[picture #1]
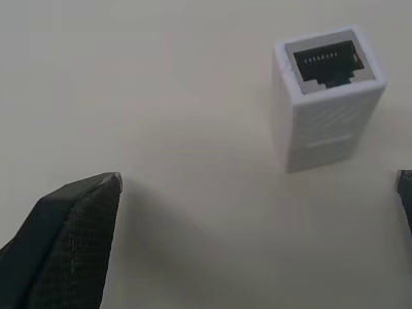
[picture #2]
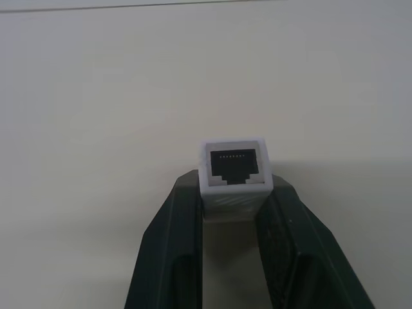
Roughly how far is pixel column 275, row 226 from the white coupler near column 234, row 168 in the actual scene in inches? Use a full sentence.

The distance from pixel column 275, row 226 to the white coupler near column 234, row 168 is 0.8 inches.

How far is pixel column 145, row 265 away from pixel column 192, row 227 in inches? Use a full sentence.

From pixel column 145, row 265 to pixel column 192, row 227 it is 0.5 inches.

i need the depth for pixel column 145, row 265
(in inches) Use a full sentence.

The camera sees pixel column 145, row 265 at a depth of 2.3 inches.

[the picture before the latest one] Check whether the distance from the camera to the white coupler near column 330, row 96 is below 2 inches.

No.

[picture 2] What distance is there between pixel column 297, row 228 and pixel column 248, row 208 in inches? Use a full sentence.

The actual distance between pixel column 297, row 228 and pixel column 248, row 208 is close to 0.8 inches.

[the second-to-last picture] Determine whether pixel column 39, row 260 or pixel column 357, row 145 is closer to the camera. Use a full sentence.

Checking pixel column 39, row 260 against pixel column 357, row 145, the one with less depth is pixel column 39, row 260.

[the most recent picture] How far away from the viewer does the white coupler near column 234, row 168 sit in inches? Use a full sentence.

The white coupler near column 234, row 168 is at a depth of 2.9 inches.

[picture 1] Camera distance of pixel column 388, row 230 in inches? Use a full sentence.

The depth of pixel column 388, row 230 is 4.0 inches.

